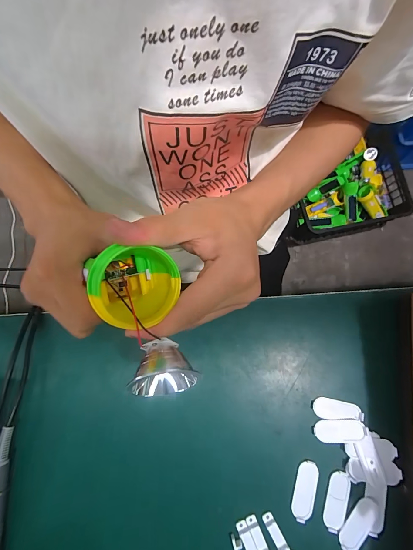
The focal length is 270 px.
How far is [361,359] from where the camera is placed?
29.1cm

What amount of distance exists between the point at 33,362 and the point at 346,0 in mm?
366

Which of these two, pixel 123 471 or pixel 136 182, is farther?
pixel 123 471

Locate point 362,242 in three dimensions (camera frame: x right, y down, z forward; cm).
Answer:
(67.2, -14.2, 115.6)

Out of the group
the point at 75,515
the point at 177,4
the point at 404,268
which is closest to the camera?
the point at 177,4

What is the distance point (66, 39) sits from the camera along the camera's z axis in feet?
0.487

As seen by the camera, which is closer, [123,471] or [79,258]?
[79,258]

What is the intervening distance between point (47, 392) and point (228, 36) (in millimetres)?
323

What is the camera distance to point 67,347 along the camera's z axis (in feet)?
0.914

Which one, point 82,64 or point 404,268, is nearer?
point 82,64

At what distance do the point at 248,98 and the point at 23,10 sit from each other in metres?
0.131

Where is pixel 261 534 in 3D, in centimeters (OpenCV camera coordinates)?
(5.1, 24.1, 24.9)

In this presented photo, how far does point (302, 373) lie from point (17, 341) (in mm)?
298

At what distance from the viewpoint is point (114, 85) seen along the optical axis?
16.8cm

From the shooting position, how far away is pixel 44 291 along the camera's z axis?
0.586 ft

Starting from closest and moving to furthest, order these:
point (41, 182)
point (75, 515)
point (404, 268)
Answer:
point (41, 182) → point (75, 515) → point (404, 268)

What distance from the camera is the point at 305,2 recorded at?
0.446 ft

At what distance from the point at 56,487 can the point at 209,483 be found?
14.8 cm

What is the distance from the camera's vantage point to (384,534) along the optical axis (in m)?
0.253

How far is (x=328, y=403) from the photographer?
27.7cm

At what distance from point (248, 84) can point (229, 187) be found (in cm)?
12.2

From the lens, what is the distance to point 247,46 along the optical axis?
151mm

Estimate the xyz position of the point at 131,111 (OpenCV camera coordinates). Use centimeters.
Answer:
(-5.1, -11.1, 18.2)
